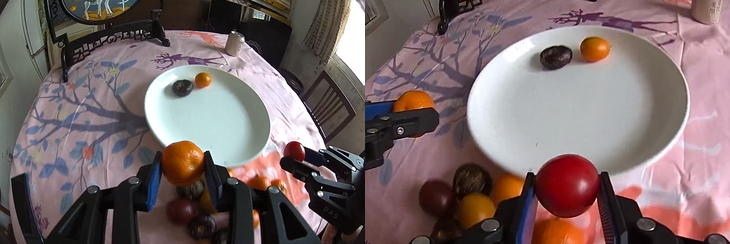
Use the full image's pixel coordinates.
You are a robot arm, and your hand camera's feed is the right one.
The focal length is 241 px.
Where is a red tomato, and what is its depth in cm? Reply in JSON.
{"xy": [566, 185], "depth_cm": 10.4}
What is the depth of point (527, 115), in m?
0.28
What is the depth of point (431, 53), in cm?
44.6
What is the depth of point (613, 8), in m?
0.46
